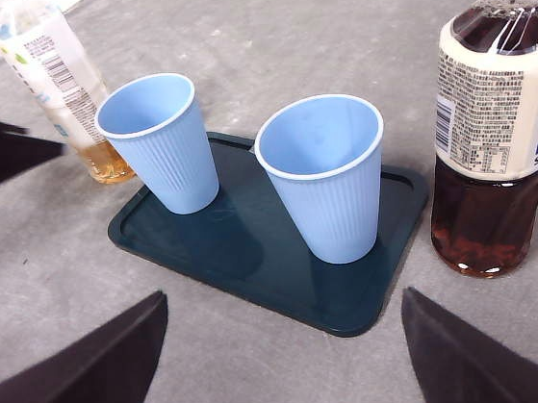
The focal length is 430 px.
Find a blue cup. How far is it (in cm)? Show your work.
Pixel: (183, 164)
Edges: (126, 84), (218, 189)
Size in the image = sqrt((218 - 126)**2 + (189 - 84)**2) = 140 px
Actual size ~ 12.0 cm
Depth = focal length * actual size / size in the image = 430 * 12.0 / 140 = 36.9 cm
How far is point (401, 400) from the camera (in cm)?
26.3
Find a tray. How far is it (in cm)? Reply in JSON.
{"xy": [243, 246], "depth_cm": 36.2}
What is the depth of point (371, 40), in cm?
53.9
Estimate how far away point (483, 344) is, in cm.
8.9
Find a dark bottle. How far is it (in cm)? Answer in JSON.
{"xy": [508, 59], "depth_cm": 18.6}
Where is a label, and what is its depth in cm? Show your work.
Pixel: (46, 56)
Edges: (29, 30), (99, 142)
Size in the image = sqrt((99 - 29)**2 + (142 - 30)**2) = 132 px
Actual size ~ 11.2 cm
Depth = focal length * actual size / size in the image = 430 * 11.2 / 132 = 36.5 cm
